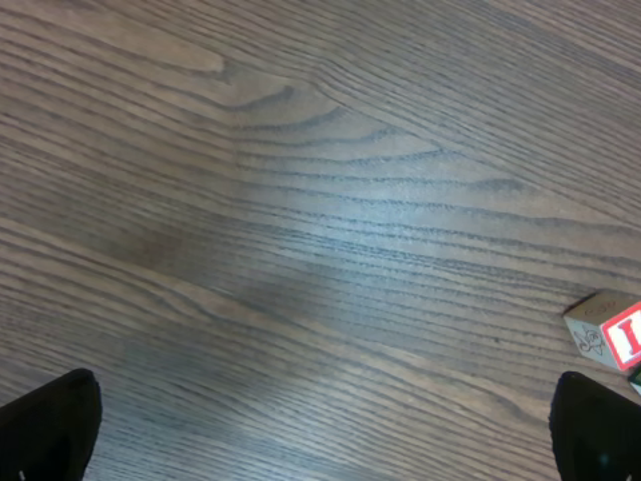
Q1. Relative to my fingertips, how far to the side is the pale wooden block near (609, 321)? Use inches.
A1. Just about 6.3 inches to the right.

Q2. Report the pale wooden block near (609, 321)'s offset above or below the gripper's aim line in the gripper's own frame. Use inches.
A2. It's 2.8 inches down in the gripper's frame.

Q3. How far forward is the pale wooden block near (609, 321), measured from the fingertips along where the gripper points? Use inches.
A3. 4.8 inches more.

